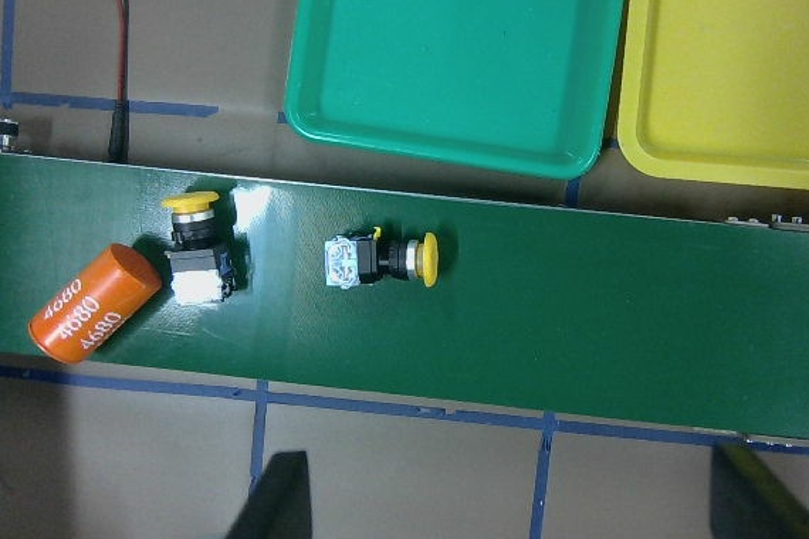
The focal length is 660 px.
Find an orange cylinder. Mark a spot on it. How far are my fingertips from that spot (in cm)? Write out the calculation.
Where the fingertips would meet: at (505, 461), depth ~ 16.0 cm
Orange cylinder: at (108, 291), depth ~ 46.5 cm
Ahead = object depth - fingertip depth = 46.5 - 16.0 = 30.5 cm
Right of the fingertips ~ -25.7 cm
Down from the fingertips ~ -1.0 cm
Distance = sqrt(ahead**2 + right**2 + down**2) = sqrt(30.5**2 + (-25.7)**2 + (-1.0)**2) = 39.9 cm
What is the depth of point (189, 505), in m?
0.57
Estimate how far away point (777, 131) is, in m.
0.53
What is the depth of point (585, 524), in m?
0.56
